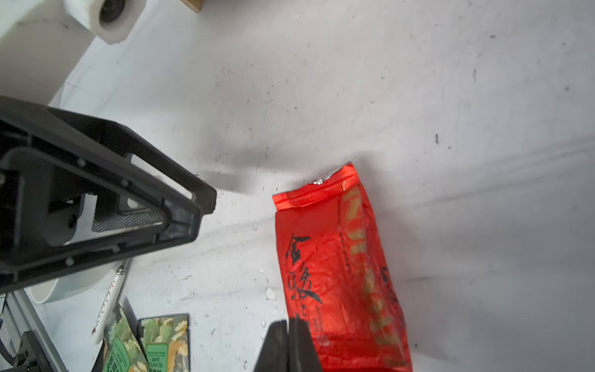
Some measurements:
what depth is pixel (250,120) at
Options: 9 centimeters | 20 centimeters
20 centimeters
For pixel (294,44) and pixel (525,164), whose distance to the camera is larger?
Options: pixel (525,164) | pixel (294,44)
pixel (294,44)
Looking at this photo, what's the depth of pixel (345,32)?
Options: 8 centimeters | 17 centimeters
17 centimeters
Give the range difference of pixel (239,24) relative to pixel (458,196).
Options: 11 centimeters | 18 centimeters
11 centimeters
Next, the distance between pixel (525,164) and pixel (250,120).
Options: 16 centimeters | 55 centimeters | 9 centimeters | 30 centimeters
16 centimeters
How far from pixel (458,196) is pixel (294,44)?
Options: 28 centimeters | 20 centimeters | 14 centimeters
14 centimeters
